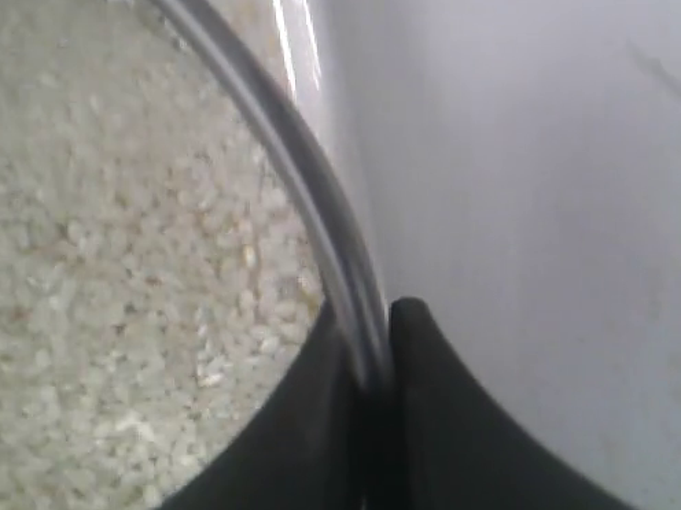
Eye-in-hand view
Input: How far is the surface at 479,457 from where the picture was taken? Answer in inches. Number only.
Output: 3.0
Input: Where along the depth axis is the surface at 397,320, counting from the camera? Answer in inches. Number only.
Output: 4.6
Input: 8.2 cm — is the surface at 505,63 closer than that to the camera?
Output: No.
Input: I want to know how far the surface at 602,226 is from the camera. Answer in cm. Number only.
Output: 18.0
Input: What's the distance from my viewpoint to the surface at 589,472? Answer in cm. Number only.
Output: 18.5
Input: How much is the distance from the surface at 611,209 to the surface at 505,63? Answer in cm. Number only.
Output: 4.9
